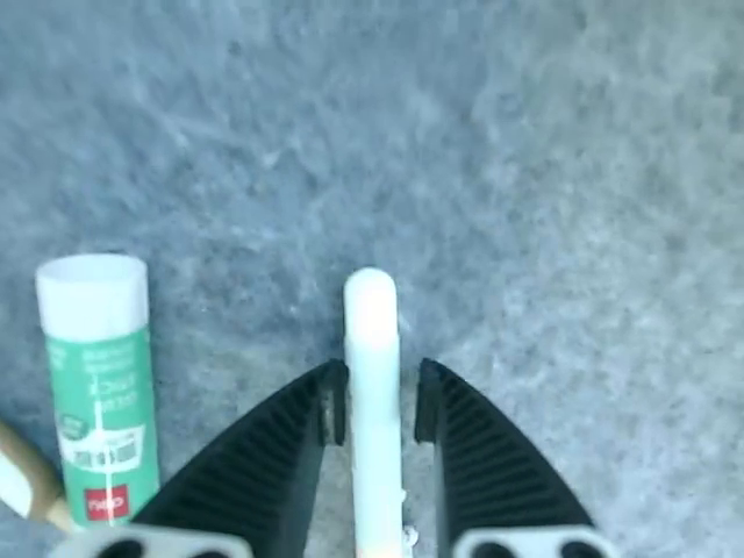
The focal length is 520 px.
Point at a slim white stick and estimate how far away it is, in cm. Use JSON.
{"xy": [373, 321], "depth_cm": 11.3}
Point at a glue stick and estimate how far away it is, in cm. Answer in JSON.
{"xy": [99, 372], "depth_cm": 10.7}
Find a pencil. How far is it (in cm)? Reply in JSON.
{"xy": [24, 484], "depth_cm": 12.6}
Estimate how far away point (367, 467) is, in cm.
11.5
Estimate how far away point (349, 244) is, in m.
0.114
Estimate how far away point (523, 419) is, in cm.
12.8
